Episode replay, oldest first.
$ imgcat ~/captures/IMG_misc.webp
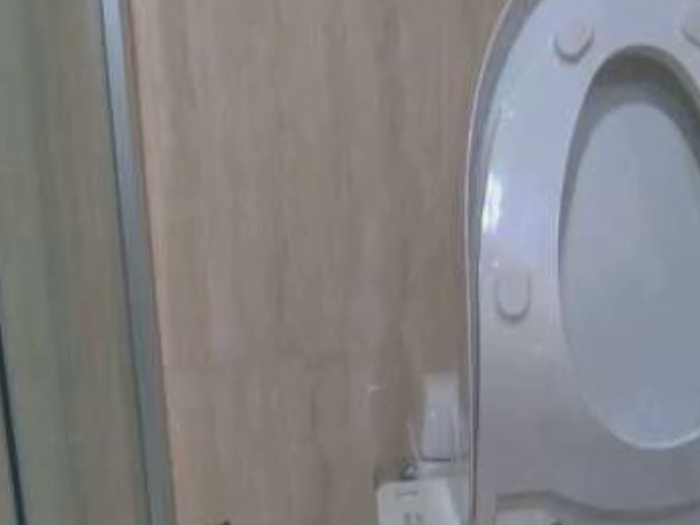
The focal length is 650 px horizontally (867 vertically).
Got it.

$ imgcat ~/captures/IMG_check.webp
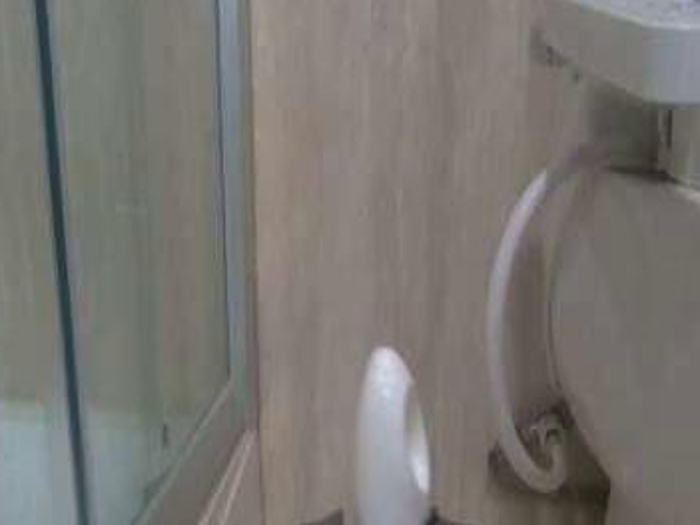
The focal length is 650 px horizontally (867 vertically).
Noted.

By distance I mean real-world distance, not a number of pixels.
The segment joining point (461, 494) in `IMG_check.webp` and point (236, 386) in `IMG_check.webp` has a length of 29.4 centimetres.
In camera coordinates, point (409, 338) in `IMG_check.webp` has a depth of 77.2 centimetres.
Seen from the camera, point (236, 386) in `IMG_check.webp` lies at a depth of 77.1 centimetres.
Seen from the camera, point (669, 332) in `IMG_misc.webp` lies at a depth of 68.7 centimetres.
